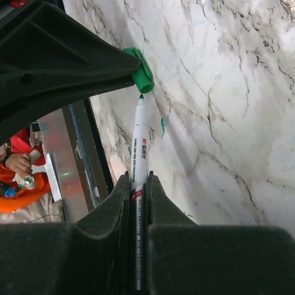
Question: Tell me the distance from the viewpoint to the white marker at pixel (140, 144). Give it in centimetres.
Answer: 14.7 centimetres

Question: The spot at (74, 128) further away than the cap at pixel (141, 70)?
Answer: Yes

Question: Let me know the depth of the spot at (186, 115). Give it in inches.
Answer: 6.3 inches

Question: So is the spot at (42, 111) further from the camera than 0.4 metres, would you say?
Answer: No

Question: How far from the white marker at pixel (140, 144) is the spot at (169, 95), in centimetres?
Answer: 4.7 centimetres

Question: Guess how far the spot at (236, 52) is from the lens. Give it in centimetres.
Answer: 11.7 centimetres

